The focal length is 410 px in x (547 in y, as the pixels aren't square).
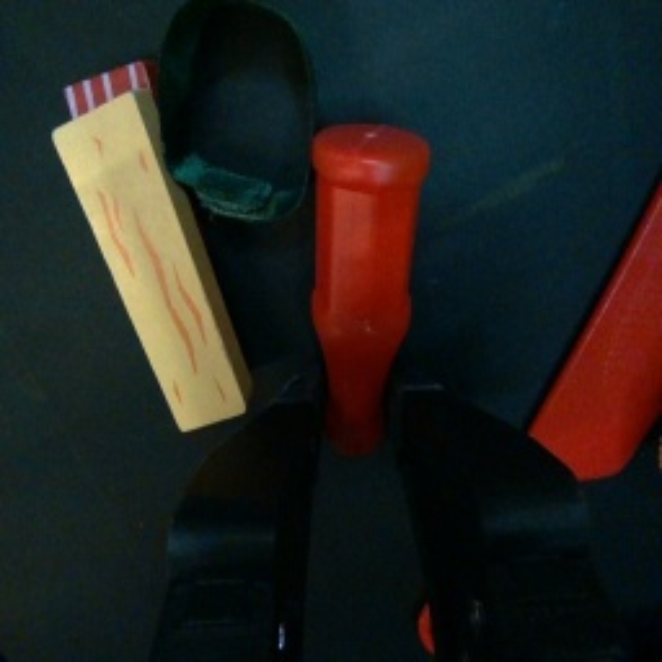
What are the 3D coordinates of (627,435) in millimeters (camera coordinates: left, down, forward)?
(-108, 29, 148)

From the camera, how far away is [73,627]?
18.4cm

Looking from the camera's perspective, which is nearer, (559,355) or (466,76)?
(466,76)

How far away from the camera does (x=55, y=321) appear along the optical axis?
14.3cm

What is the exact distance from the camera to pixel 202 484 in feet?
0.253

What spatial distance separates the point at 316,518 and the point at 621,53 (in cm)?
15.8

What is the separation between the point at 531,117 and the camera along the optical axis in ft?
0.399

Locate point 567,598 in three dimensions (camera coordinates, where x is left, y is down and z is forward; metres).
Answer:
(-0.039, 0.033, 0.066)

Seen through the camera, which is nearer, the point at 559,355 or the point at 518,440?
the point at 518,440

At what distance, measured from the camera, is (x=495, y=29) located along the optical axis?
0.115m

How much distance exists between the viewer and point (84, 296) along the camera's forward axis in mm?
140

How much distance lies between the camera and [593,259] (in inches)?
5.23

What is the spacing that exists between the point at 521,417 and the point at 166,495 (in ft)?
0.457

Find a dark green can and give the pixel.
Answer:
(234, 187)

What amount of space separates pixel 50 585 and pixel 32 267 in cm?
11.1

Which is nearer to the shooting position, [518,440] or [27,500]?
[518,440]

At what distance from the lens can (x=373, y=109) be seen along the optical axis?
12.2cm

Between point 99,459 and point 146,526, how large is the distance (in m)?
0.028

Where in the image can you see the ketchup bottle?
[360,259]
